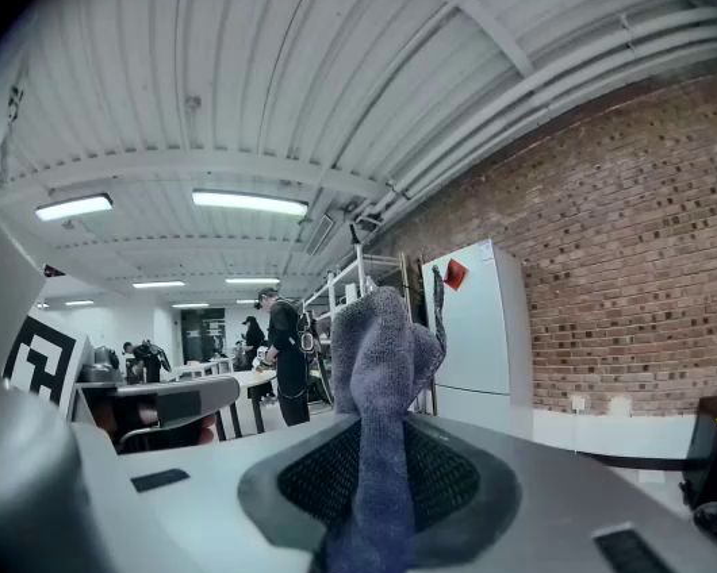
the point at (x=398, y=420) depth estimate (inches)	3.2
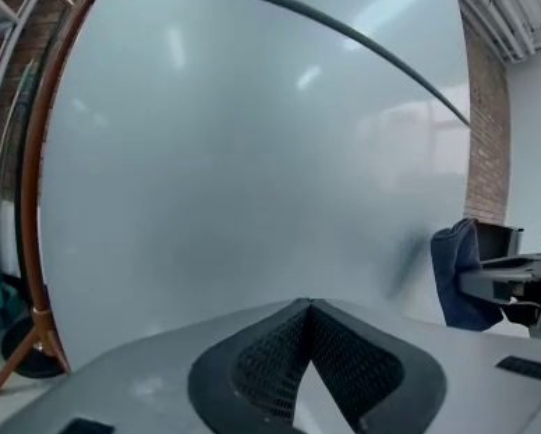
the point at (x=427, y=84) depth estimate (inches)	7.3
